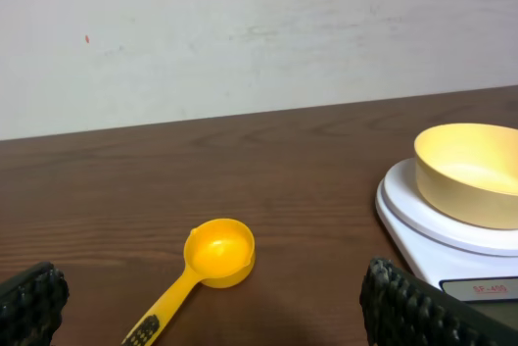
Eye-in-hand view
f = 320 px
Across the image, toward the bright yellow measuring spoon at (218, 251), which way does the scale at (464, 257) need to go? Left or right?
left
Does 10 centimetres of forward motion overshoot the bright yellow measuring spoon at (218, 251), in terms of where the gripper's fingertips end up? Reply YES or NO.
NO
